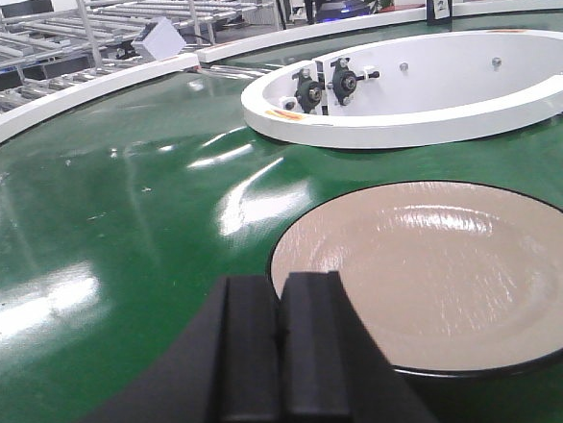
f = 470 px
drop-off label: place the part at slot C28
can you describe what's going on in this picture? a pinkish-beige disk with a dark rim sits on a shiny green surface, with dark gripper fingers poking in at the bottom. behind it there's a curved white structure with a couple of small dark mechanical parts. more white rails and metal framing run along the top left.
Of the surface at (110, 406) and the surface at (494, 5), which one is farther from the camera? The surface at (494, 5).
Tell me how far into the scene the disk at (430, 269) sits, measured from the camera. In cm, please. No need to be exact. 34 cm.
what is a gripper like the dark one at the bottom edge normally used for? grabbing and holding objects
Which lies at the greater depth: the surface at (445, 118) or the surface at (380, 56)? The surface at (380, 56).
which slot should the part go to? the part should go to slot C28.
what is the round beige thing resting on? a shiny green surface
